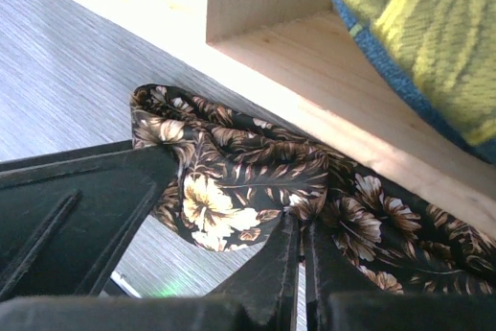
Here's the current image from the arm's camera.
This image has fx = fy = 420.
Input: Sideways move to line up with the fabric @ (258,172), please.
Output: About 0.014 meters left, I think.
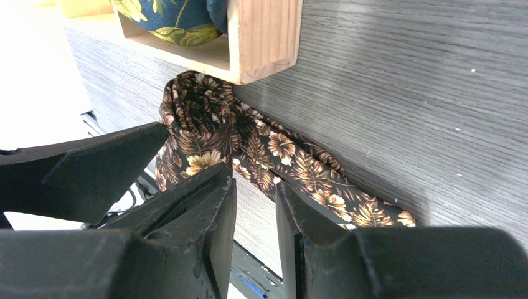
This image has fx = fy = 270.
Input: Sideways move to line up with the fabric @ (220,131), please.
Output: About 0.024 meters left, I think.
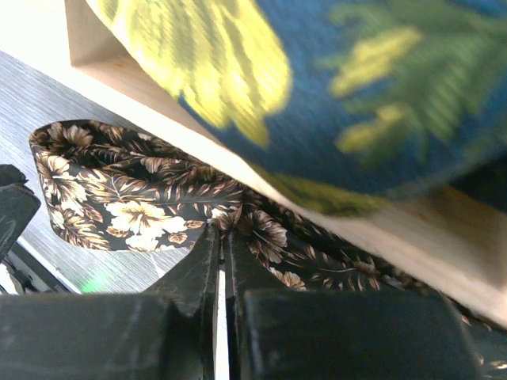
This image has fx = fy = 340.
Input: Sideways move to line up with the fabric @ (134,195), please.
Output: About 0.033 meters left, I think.
